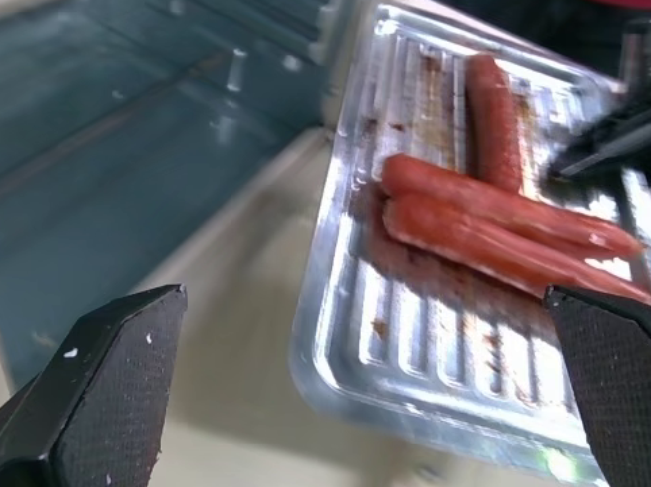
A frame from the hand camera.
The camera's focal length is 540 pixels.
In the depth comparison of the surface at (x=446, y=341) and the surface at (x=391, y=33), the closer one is the surface at (x=446, y=341).
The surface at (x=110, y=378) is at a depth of 6.9 cm.
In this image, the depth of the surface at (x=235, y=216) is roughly 29.7 cm.
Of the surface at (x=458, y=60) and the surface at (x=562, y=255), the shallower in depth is the surface at (x=562, y=255).
